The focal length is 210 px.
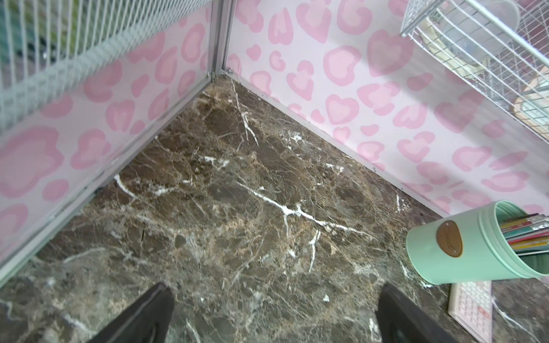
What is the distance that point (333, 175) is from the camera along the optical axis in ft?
1.495

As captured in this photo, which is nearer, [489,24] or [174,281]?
[489,24]

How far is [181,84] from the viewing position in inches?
17.30

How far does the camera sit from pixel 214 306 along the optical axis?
11.26 inches

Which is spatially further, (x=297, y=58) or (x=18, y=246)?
(x=297, y=58)

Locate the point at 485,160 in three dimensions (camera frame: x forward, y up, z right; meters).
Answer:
(0.423, 0.021, 0.414)

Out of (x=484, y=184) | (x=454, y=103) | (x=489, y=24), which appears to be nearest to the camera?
(x=489, y=24)

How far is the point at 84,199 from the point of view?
29.3 centimetres

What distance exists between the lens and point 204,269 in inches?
11.83

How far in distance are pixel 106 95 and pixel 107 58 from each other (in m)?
0.189

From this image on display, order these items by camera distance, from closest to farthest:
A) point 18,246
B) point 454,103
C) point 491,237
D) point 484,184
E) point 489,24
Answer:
point 489,24, point 18,246, point 491,237, point 454,103, point 484,184

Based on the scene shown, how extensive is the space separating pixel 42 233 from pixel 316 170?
42.4 centimetres

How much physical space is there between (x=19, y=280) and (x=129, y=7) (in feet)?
0.994

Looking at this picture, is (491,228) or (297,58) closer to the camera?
(491,228)

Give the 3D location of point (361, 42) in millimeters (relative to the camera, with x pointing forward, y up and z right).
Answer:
(376, 210, 151)

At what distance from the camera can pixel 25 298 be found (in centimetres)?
23.2

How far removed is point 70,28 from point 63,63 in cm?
1.9

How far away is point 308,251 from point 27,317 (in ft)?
1.150

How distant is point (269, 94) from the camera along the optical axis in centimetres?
52.0

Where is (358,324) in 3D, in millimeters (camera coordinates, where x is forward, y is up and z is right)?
(336, -225, 132)

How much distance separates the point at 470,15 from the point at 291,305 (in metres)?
0.358

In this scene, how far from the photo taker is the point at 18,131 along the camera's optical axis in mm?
222

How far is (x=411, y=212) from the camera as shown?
48.5cm
